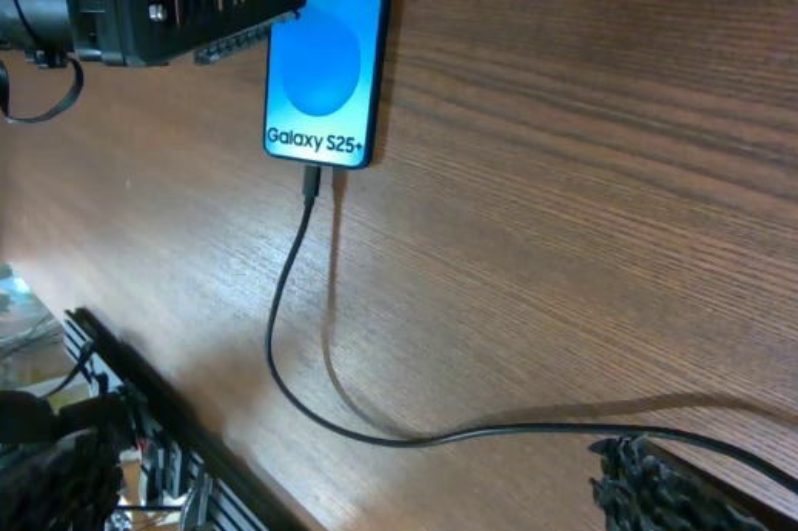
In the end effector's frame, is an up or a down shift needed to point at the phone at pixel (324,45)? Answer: up
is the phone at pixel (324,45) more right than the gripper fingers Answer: no
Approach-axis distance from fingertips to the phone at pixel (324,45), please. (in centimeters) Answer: 25.1cm
